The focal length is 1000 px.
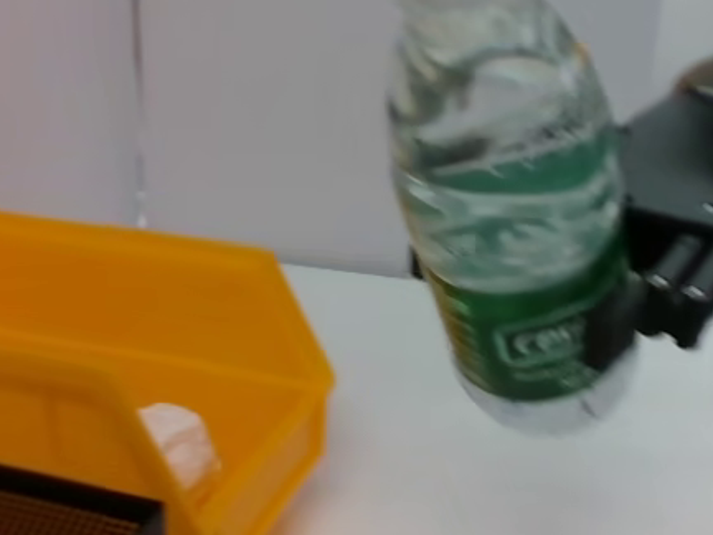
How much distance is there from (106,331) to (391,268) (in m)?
0.342

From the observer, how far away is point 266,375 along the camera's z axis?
48.3cm

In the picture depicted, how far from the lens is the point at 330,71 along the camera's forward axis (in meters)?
0.771

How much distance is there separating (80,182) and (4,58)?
0.428 ft

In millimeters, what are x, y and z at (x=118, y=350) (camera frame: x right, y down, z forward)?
(-116, 40, 503)

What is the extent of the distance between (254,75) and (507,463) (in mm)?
393

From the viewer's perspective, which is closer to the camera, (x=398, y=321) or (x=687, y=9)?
(x=398, y=321)

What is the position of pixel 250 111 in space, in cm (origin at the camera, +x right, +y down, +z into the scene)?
(-8.4, -12.4, 79.7)

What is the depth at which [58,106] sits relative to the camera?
704 mm

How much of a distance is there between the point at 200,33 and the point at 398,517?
0.452m

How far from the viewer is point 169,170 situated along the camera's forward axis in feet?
2.722

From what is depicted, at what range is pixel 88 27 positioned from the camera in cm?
73.1

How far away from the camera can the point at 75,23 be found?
2.338ft

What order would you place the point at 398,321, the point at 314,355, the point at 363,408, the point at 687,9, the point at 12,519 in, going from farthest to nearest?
1. the point at 687,9
2. the point at 398,321
3. the point at 363,408
4. the point at 314,355
5. the point at 12,519

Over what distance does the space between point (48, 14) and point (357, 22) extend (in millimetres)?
219

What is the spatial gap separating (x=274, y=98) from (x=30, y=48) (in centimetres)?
19.3

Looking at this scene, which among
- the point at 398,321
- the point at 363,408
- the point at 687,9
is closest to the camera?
the point at 363,408

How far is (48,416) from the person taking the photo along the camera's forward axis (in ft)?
1.214

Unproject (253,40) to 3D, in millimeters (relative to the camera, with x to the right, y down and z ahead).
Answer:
(-80, -176, 779)

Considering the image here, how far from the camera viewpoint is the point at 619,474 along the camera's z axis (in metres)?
0.524

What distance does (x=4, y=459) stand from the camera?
38.6 cm

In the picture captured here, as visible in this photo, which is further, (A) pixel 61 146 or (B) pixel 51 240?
(A) pixel 61 146

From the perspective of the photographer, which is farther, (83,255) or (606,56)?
(606,56)
